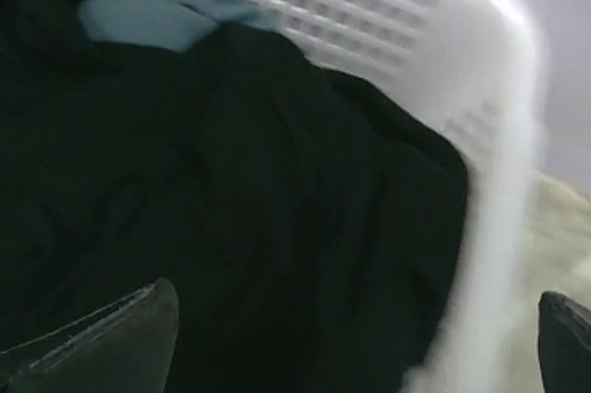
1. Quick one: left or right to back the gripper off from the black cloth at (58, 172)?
right
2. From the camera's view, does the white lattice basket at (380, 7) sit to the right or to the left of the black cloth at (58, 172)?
right
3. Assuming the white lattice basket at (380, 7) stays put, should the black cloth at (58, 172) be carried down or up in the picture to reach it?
up
